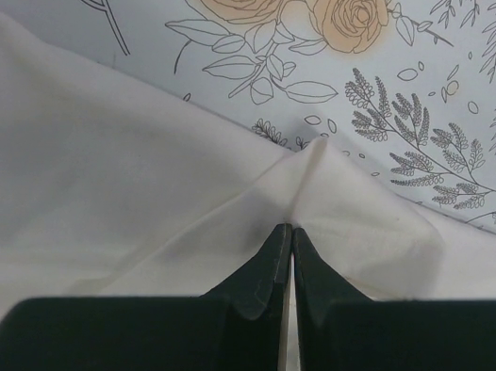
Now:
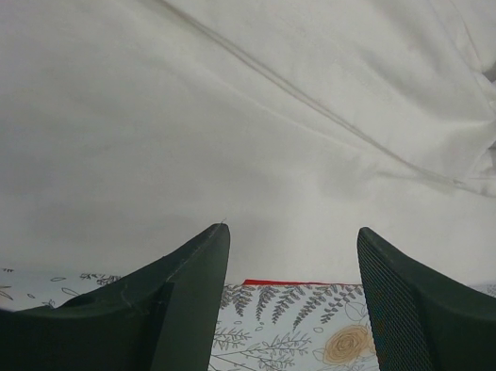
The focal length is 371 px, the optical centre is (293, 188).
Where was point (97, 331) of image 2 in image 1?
on the gripper
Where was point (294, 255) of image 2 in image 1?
out of view
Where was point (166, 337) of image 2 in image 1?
on the gripper
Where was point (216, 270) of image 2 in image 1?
on the gripper
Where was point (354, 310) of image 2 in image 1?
out of view
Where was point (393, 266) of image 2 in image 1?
on the gripper
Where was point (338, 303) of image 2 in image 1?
out of view
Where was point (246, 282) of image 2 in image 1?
out of view
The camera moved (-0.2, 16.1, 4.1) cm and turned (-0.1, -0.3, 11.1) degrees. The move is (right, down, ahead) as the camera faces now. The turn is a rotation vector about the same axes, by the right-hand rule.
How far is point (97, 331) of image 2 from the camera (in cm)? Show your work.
In image 1: it moves with the camera, so can't triangulate
Estimated depth ≈ 5.3 cm
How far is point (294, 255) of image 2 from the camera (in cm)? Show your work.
In image 1: out of view, so can't triangulate
Estimated depth ≈ 22.0 cm
